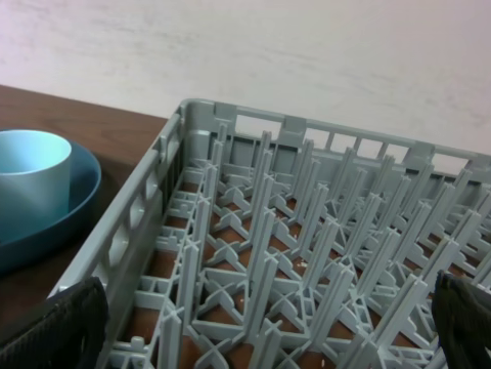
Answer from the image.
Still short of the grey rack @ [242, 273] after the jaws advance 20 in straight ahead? No
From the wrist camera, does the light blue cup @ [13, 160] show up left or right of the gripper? left
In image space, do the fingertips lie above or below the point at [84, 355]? Above
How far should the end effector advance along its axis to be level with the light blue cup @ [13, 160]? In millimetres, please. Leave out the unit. 206
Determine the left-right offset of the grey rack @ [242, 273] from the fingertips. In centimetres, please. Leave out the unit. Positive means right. -2
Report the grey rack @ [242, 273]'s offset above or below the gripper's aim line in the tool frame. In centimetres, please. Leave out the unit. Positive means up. -13
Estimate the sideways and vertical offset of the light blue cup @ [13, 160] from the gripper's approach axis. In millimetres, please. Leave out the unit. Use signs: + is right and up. [-226, -34]
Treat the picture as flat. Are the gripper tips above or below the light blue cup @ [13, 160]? Below
